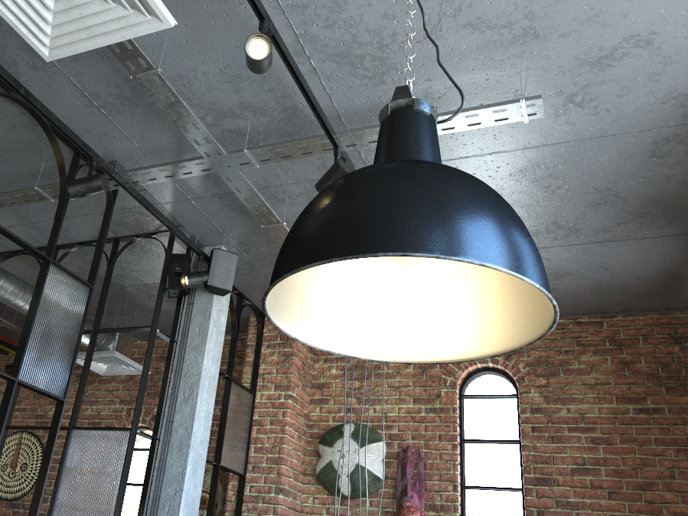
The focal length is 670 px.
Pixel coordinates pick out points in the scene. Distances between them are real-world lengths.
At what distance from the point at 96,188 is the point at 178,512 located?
70.2 inches

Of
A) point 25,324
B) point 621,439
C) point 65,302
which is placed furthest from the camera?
point 621,439

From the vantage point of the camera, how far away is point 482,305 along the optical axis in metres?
1.46

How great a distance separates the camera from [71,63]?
280cm

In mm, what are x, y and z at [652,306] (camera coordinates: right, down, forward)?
(2011, 318, 4712)

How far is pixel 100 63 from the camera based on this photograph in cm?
280

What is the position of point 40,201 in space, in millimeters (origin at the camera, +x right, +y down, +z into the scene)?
(-1700, -315, 3612)

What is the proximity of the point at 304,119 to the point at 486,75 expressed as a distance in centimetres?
81

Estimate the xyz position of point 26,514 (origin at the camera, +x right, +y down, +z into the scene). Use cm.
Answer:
(-275, 224, 561)

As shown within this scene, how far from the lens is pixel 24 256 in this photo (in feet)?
15.1

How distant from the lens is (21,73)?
287 centimetres

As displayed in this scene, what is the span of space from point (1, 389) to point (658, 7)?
6.29 m

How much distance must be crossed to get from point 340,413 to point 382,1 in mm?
3400

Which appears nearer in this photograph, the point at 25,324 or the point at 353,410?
the point at 25,324

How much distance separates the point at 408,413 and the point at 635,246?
192 cm

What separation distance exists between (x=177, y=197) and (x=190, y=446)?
1.41 meters

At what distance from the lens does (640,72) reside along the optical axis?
2749 millimetres

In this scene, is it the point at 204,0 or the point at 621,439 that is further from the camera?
the point at 621,439

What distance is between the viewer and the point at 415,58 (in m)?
2.72

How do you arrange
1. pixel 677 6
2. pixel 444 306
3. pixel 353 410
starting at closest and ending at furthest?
pixel 444 306, pixel 677 6, pixel 353 410

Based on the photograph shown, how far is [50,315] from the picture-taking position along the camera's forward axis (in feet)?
10.1

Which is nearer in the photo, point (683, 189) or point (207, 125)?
point (207, 125)

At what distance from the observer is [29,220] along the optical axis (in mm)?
4120
